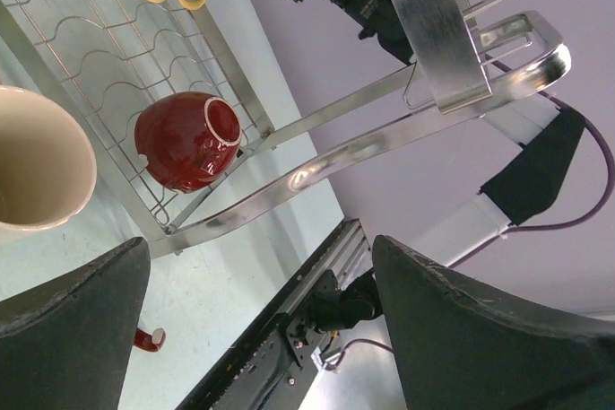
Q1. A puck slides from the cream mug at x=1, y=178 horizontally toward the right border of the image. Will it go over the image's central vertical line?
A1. yes

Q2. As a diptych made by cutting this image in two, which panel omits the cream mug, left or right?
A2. right

